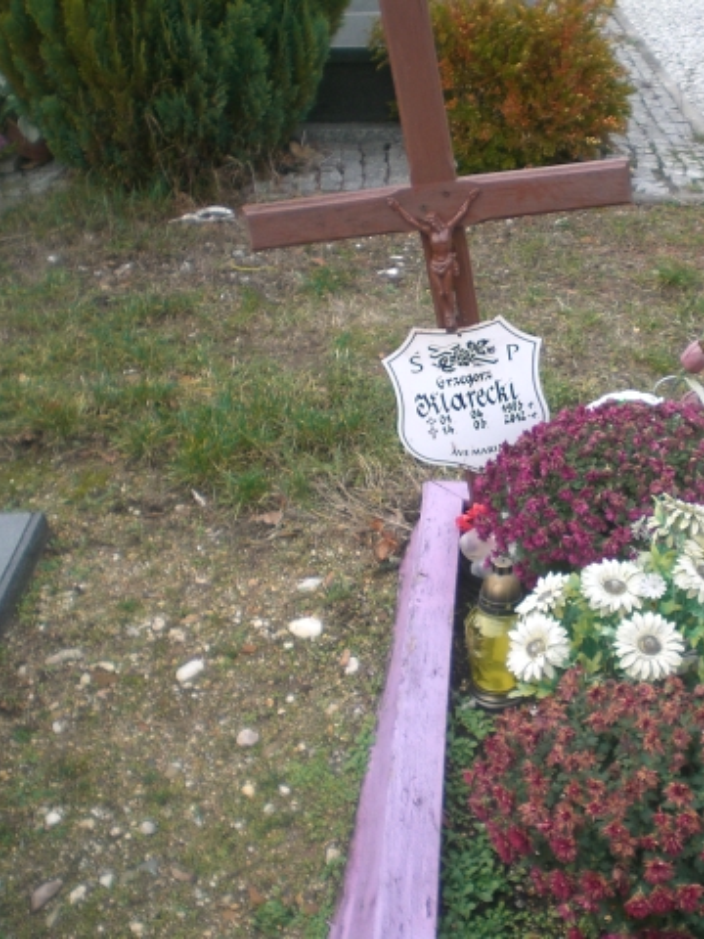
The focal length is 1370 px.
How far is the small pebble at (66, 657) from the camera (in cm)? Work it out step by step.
Opposite edges: (45, 661), (83, 654)
Real size across the view ≈ 7.0 cm
Apparent size = √((83 - 45)² + (661 - 654)²) = 39 px
Depth = focal length × real size / apparent size = 1370 × 7.0 / 39 = 245.9 cm
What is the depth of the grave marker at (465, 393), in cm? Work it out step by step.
Opposite edges: (382, 364), (540, 364)
Real size across the view ≈ 31.5 cm
Apparent size = 540 - 382 = 158 px
Depth = focal length × real size / apparent size = 1370 × 31.5 / 158 = 273.1 cm
